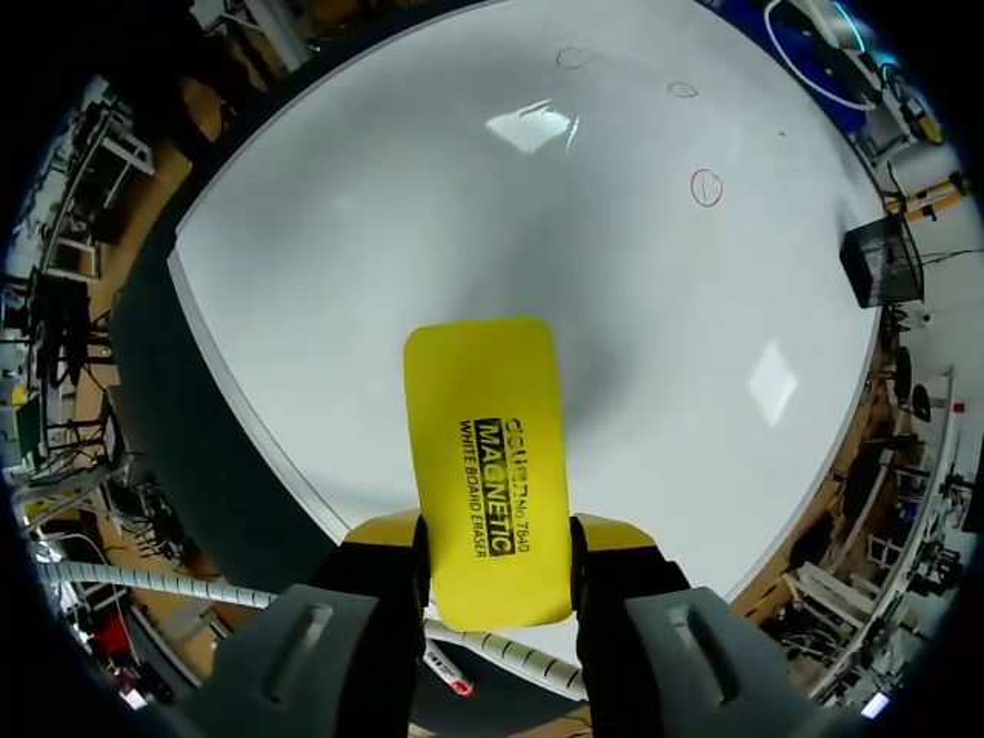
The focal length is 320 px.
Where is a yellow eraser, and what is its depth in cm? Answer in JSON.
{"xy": [483, 377], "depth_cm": 9.7}
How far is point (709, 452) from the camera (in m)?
0.172
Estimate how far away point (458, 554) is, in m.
0.088
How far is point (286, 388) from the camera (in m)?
0.168
